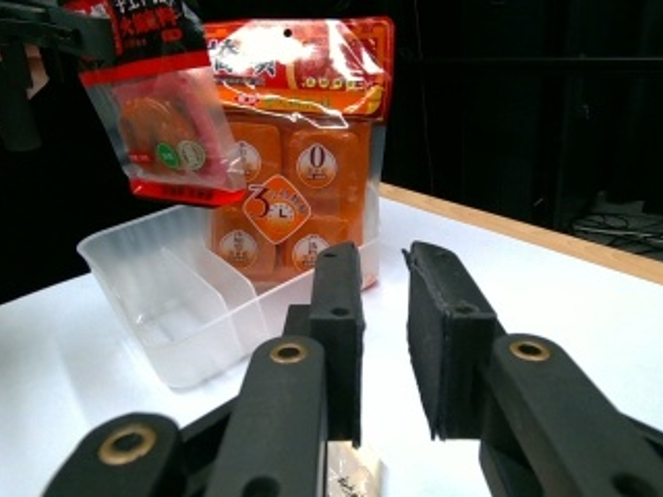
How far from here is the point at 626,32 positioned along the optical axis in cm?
160.1

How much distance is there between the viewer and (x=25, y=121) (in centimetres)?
33.8

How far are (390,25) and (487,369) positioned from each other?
1.208 feet

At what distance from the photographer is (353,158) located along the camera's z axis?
0.39 m

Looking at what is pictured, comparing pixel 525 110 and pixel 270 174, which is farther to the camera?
pixel 525 110

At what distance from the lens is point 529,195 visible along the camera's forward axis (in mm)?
1628

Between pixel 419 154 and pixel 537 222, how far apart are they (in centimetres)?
52.2

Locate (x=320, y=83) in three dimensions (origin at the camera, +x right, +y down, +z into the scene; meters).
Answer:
(-0.010, -0.142, 0.389)

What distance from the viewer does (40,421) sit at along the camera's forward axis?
32.7 cm

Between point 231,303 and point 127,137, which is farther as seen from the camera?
point 231,303

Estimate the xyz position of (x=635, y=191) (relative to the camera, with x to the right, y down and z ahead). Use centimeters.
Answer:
(135.1, -25.4, 194.8)

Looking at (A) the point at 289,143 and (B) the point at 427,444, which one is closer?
(B) the point at 427,444

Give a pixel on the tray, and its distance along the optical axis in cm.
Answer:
(164, 301), 43.6 cm

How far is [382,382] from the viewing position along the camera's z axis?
0.32 m

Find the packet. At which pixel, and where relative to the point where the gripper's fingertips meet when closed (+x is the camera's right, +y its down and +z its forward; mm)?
(160, 114), offset (-116, -88, 165)

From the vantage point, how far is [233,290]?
0.37 m

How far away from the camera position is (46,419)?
32.8cm

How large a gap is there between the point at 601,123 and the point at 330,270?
6.510ft

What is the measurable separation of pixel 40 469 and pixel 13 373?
124mm
